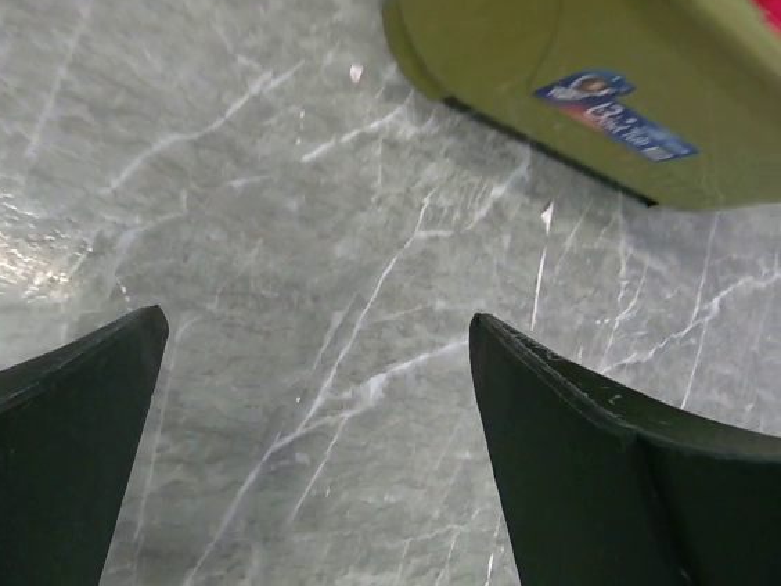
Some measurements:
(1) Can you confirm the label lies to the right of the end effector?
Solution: yes
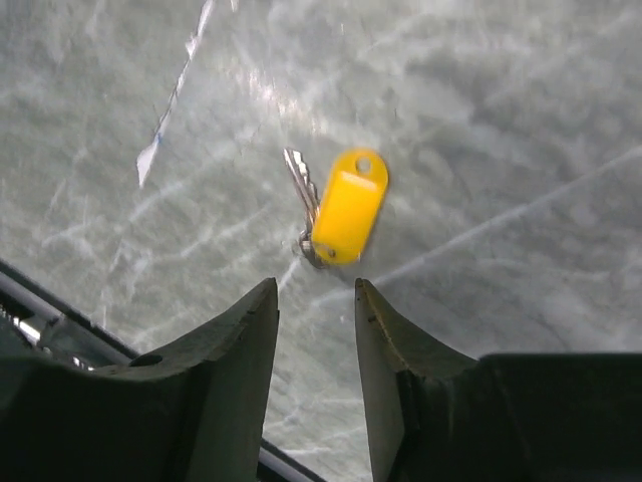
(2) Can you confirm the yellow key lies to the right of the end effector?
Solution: yes
